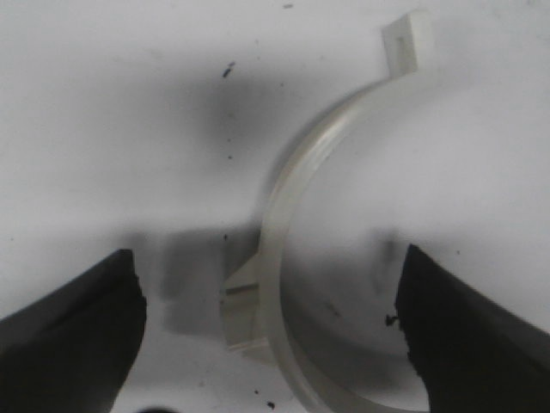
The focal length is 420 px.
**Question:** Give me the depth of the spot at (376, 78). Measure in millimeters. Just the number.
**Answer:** 133

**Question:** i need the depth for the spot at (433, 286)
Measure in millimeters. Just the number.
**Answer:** 98

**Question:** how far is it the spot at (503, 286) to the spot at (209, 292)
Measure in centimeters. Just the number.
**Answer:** 9.9

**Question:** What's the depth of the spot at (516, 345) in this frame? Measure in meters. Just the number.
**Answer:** 0.070

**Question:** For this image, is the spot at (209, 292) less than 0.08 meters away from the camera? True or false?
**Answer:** false

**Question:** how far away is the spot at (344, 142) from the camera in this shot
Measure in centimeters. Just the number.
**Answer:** 13.4

